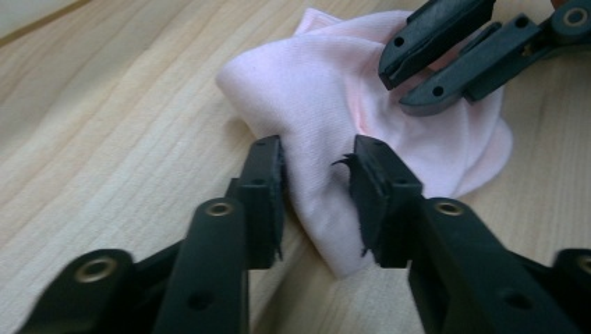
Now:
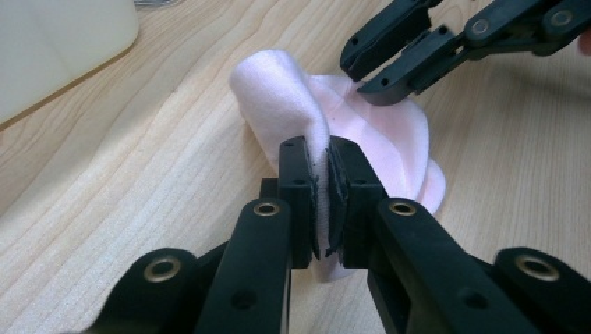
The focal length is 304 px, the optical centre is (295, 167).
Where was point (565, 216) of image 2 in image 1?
out of view
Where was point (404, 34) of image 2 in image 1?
moved
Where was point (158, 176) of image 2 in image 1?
[120, 151]
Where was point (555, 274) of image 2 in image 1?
on the gripper
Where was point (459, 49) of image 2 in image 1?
moved
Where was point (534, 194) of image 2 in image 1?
[578, 187]
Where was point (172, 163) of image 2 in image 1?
[139, 136]
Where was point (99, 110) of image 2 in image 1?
[51, 68]
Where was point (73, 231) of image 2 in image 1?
[3, 219]
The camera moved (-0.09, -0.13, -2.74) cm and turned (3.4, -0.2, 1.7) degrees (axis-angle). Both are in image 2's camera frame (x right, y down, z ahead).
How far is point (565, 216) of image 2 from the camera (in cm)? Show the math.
Same point in image 1: out of view, so can't triangulate
Depth by eye ~ 15.5 cm
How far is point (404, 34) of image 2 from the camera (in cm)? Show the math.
Same point in image 1: it moved, so can't triangulate
Depth by eye ~ 12.9 cm
